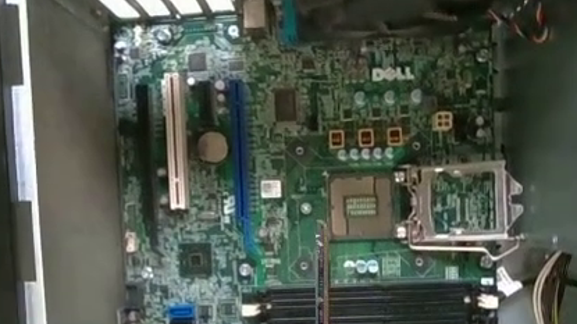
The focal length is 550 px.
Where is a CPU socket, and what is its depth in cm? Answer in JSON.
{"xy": [360, 199], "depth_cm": 35.8}
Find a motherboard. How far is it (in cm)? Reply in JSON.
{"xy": [259, 141], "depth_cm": 36.1}
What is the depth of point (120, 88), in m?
0.362
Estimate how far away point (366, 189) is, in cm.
35.7
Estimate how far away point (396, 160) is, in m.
0.356
